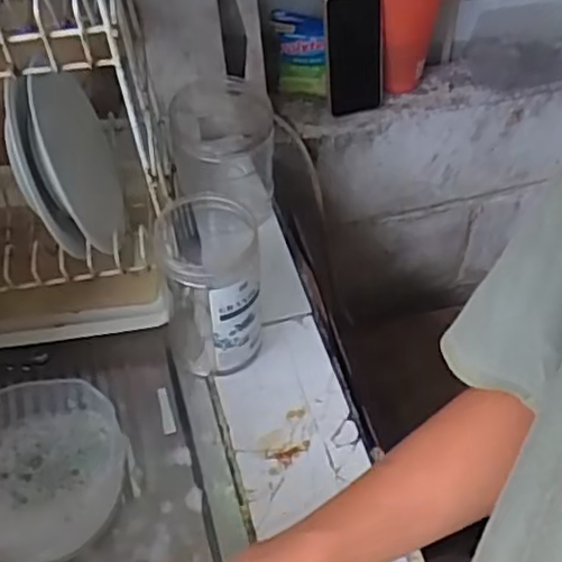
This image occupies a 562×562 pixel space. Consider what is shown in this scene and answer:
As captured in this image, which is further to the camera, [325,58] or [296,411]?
[325,58]

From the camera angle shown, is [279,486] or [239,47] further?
[239,47]

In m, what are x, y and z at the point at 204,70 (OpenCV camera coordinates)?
(-0.100, -0.280, 0.955)

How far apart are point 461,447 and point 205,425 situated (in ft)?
1.10

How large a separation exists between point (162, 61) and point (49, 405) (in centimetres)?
45.9

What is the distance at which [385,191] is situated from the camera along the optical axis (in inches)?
43.74

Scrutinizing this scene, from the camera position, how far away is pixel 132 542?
63.2cm

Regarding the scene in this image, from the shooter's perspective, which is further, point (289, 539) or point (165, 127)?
point (165, 127)

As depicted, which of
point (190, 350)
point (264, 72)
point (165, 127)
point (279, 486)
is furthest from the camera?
point (264, 72)

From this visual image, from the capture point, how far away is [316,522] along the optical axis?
1.284 ft

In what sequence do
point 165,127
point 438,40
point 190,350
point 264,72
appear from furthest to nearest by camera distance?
point 438,40, point 264,72, point 165,127, point 190,350

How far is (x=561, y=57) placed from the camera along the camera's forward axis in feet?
3.49

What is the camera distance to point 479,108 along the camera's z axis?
1.02 m

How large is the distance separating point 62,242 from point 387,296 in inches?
28.32

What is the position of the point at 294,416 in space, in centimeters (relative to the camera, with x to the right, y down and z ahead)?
(1.4, 13.0, 69.0)

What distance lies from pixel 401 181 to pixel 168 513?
65.0 cm

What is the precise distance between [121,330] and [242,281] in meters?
0.17

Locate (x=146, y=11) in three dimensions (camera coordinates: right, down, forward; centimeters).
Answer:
(-16.0, -32.2, 86.5)

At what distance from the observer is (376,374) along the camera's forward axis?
3.599ft

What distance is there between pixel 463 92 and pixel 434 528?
2.537 feet

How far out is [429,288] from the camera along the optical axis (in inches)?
51.60

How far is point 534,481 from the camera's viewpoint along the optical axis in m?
0.26

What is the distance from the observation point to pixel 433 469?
1.298 feet
